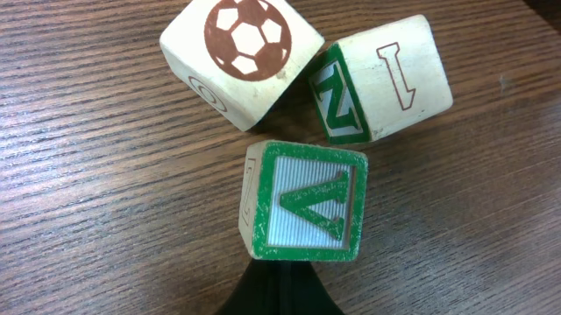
pixel column 341, row 301 camera distance	10.9 cm
deeper of pixel column 214, row 12 and pixel column 202, row 186	pixel column 202, row 186
pixel column 264, row 24 z distance from camera	7.2 cm
